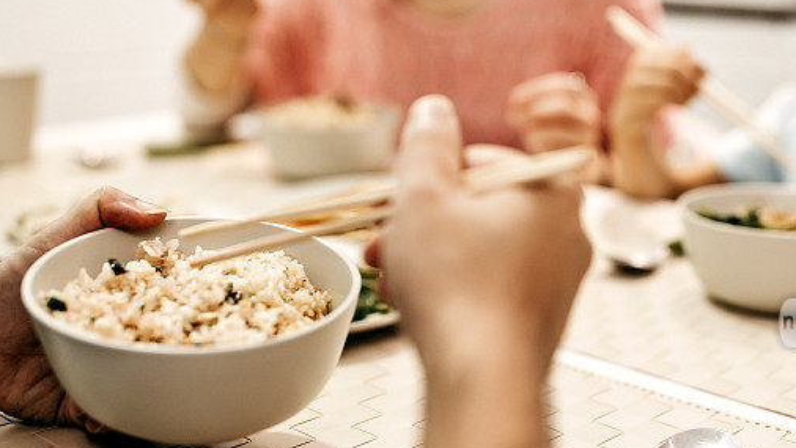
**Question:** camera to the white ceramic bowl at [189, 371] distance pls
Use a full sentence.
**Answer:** The camera sees the white ceramic bowl at [189, 371] at a depth of 61.7 cm.

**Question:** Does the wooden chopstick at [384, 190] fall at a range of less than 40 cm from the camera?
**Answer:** No.

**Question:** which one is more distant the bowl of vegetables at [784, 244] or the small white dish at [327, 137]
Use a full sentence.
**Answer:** Seen from the camera, of the bowl of vegetables at [784, 244] and the small white dish at [327, 137] the further one is the small white dish.

